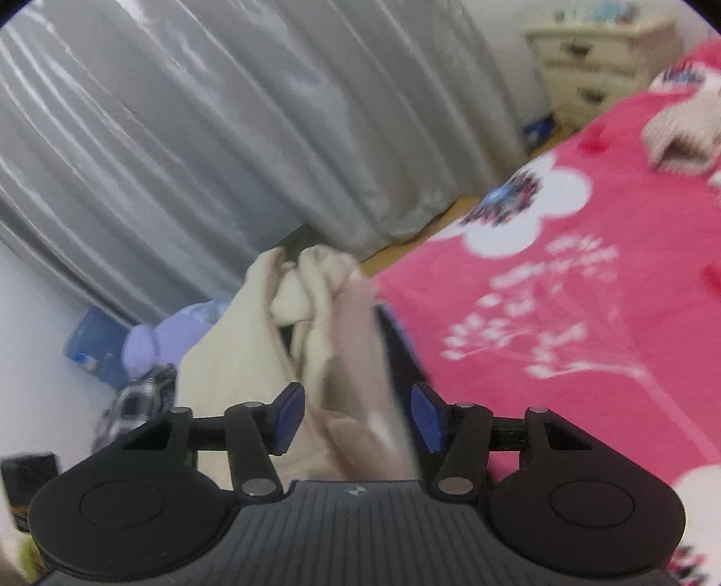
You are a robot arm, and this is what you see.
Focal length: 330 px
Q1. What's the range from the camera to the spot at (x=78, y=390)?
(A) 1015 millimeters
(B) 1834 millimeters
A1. (A) 1015 millimeters

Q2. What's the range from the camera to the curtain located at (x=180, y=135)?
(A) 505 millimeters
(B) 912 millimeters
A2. (B) 912 millimeters

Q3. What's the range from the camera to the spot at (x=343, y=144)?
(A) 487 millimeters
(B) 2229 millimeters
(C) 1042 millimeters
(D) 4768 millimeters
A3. (C) 1042 millimeters

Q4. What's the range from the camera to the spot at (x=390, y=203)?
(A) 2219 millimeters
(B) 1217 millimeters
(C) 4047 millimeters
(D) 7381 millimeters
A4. (B) 1217 millimeters

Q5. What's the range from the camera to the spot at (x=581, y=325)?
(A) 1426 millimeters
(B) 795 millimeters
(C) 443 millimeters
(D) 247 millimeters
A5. (D) 247 millimeters

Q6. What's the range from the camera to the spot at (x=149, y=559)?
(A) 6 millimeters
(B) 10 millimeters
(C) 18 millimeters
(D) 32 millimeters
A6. (D) 32 millimeters

